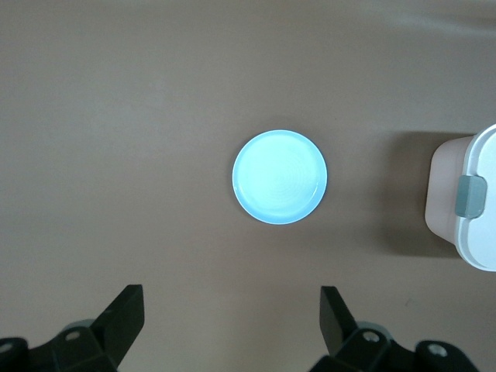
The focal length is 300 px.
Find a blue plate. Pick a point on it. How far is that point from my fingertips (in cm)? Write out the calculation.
Where the fingertips would meet: pixel (231, 302), depth ≈ 16.4 cm
Blue plate: pixel (280, 170), depth ≈ 60.1 cm
Ahead = object depth − fingertip depth = 60.1 − 16.4 = 43.7 cm
Right of the fingertips ≈ 6.9 cm
Down from the fingertips ≈ -9.9 cm
Total distance = √(ahead² + right² + down²) = √(43.7² + 6.9² + (-9.9)²) = 45.3 cm
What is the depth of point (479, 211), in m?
0.459
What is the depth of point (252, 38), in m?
0.575
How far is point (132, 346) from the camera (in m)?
0.648
